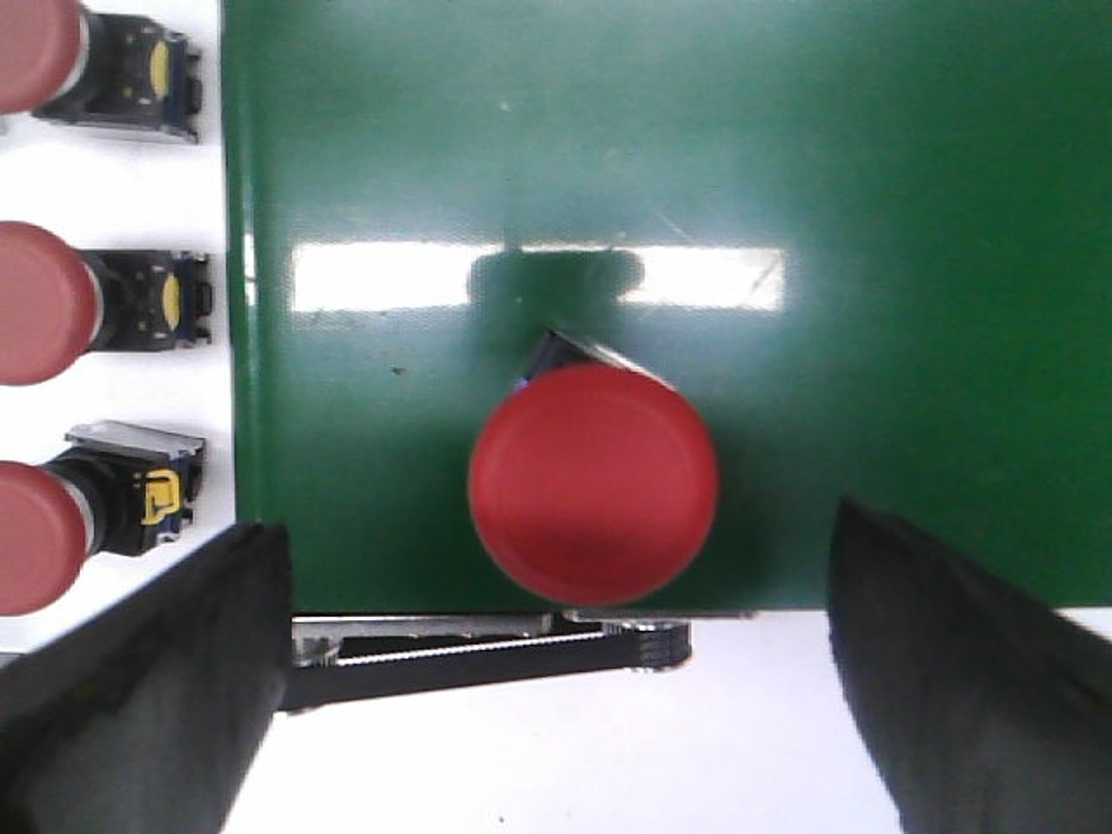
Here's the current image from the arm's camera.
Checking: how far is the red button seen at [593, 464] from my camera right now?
Close to 12.0 centimetres.
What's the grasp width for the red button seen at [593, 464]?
Best guess: 3.5 centimetres.
